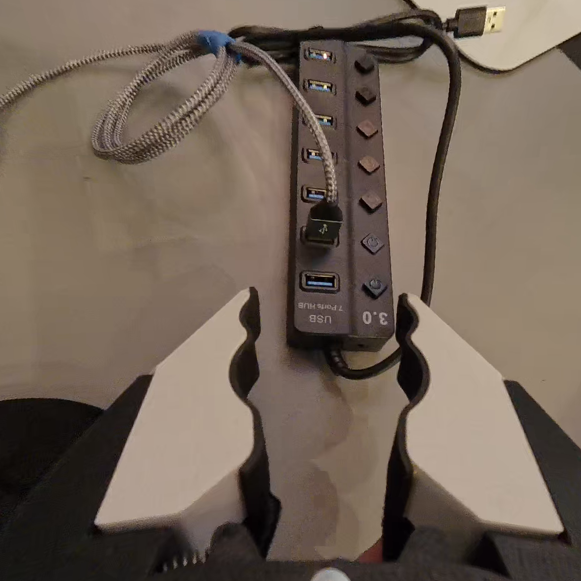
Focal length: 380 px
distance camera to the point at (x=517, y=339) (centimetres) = 18.6
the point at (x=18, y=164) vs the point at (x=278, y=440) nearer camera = point at (x=278, y=440)
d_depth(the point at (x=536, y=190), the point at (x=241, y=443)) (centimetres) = 15.5
